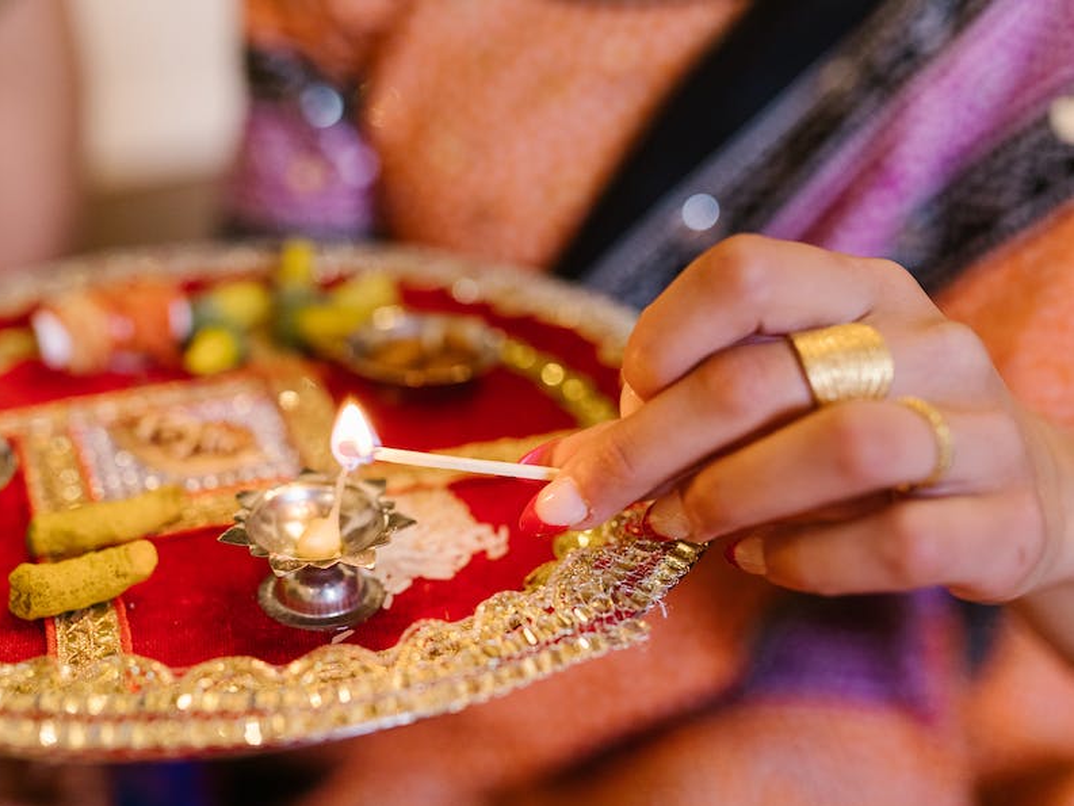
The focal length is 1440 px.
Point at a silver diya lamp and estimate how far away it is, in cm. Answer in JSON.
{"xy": [317, 577], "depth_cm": 36.3}
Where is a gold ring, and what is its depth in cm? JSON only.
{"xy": [844, 362], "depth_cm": 31.3}
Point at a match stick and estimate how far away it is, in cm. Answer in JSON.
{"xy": [463, 463], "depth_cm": 36.0}
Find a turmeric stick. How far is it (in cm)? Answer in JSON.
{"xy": [104, 523], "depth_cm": 38.8}
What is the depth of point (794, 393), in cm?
31.6
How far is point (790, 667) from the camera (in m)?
0.412
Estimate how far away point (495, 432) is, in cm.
46.2
